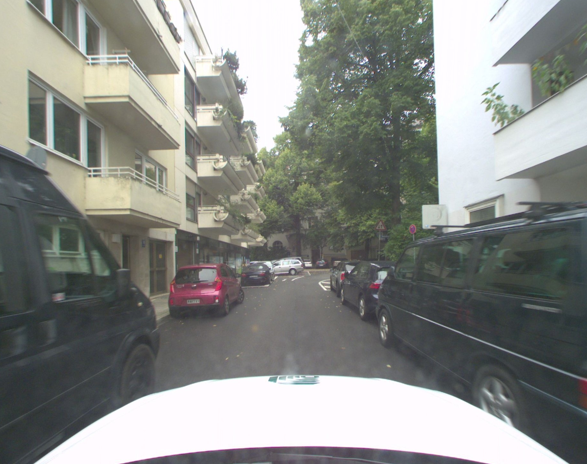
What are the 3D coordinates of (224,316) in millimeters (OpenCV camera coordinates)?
(-1871, 2265, 8201)

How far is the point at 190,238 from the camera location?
51.8 feet

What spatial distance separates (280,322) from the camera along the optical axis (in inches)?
283

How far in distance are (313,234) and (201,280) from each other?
3701cm

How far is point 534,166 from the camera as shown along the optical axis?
652cm

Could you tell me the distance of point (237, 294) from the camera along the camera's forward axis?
33.7 feet

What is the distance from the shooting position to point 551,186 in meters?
7.17

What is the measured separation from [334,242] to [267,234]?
11740mm

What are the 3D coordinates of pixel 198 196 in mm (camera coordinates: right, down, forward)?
(-5560, -2012, 18194)

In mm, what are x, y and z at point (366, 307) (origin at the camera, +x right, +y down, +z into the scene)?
(1718, 1782, 7271)

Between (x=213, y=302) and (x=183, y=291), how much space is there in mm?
861

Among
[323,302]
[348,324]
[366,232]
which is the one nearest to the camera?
[348,324]

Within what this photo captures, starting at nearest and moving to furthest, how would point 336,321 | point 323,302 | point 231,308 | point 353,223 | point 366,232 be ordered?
point 336,321 < point 231,308 < point 323,302 < point 353,223 < point 366,232

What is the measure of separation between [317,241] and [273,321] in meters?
38.9

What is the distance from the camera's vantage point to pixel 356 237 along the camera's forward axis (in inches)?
1594

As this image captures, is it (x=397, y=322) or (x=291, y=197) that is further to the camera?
(x=291, y=197)

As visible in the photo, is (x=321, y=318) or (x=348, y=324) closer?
(x=348, y=324)

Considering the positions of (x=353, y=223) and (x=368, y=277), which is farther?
(x=353, y=223)

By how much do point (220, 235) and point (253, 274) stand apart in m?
5.19

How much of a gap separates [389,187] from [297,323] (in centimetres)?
1537

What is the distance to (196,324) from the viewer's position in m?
7.52

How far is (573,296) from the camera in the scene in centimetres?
189

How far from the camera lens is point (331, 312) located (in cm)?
852
